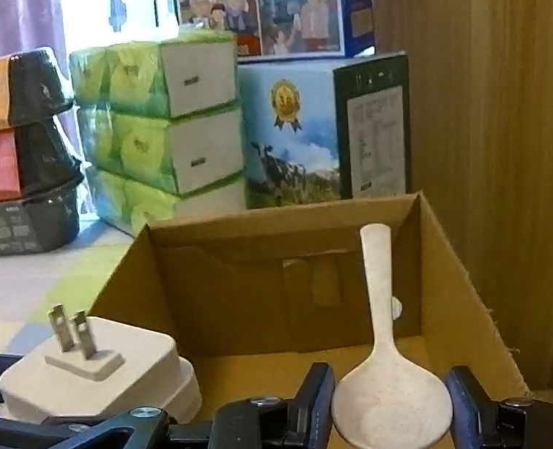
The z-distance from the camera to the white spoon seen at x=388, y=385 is 13 cm.
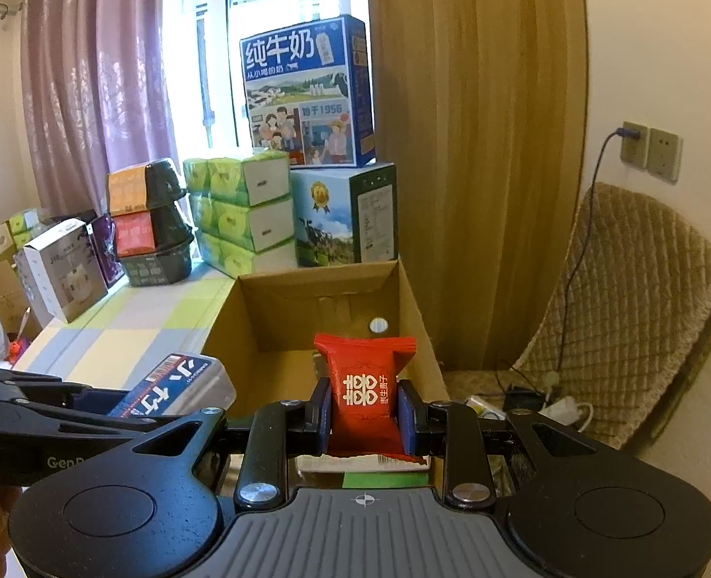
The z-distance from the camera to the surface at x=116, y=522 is 4 cm.
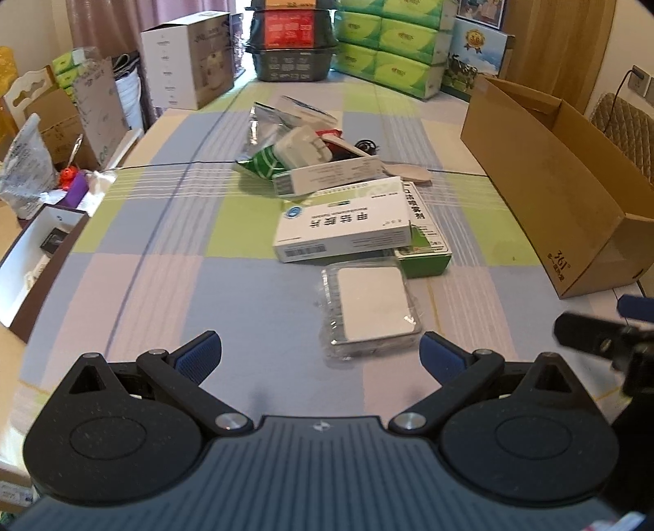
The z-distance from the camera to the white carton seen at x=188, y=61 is 41 cm.
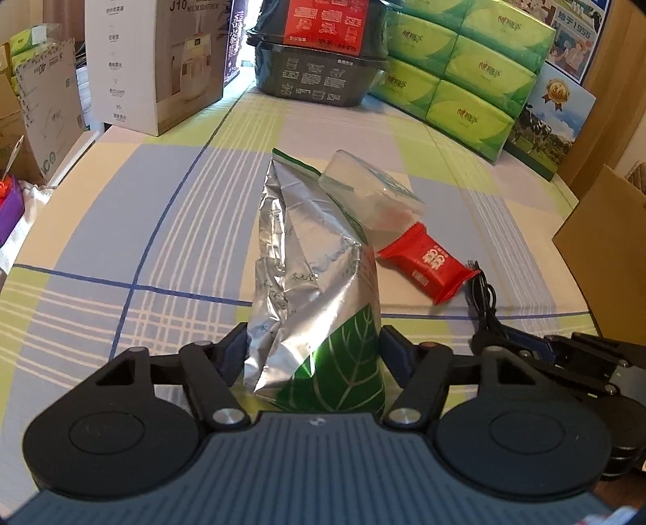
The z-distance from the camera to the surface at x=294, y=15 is 29 cm.
